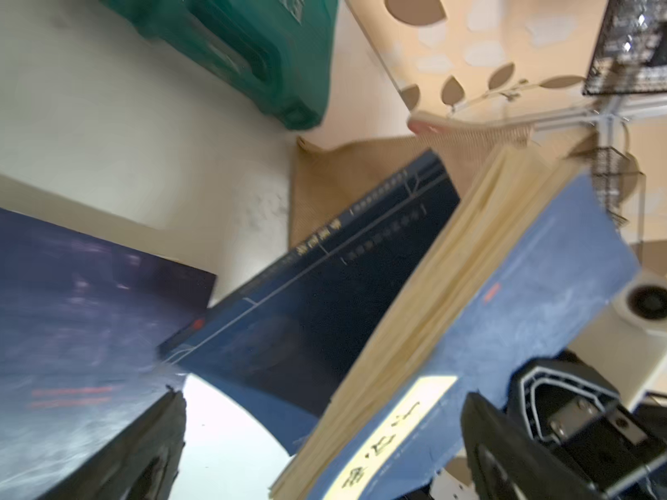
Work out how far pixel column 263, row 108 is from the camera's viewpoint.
11.7 in
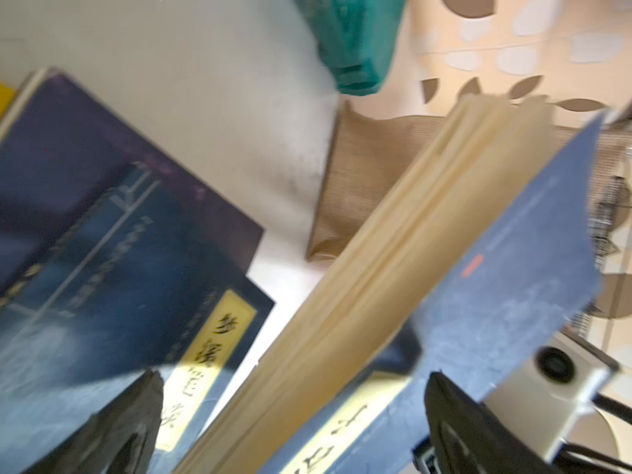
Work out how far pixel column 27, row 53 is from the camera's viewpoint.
3.9 in
